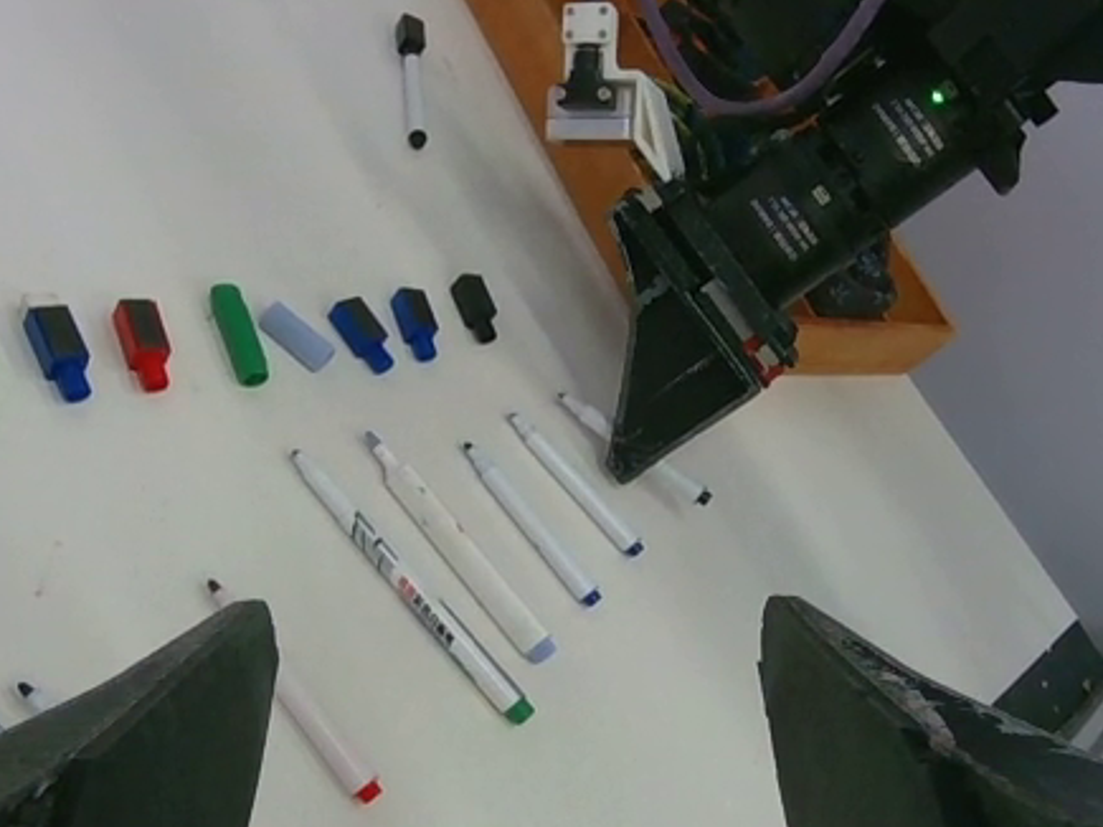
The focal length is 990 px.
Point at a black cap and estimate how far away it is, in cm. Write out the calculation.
Position in the image: (472, 298)
Edges: (461, 278), (492, 339)
Span in pixels = sqrt((492 - 461)^2 + (339 - 278)^2) = 68 px
True span: about 3.3 cm
Depth = focal length * true span / span in pixels = 990 * 3.3 / 68 = 48.0 cm
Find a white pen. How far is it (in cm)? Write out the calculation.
Position in the image: (455, 640)
Edges: (291, 457), (526, 720)
Span in pixels = sqrt((526 - 291)^2 + (720 - 457)^2) = 353 px
True span: about 12.9 cm
Depth = focal length * true span / span in pixels = 990 * 12.9 / 353 = 36.2 cm
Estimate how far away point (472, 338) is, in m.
0.46
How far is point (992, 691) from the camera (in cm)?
56.0
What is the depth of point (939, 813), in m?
0.09
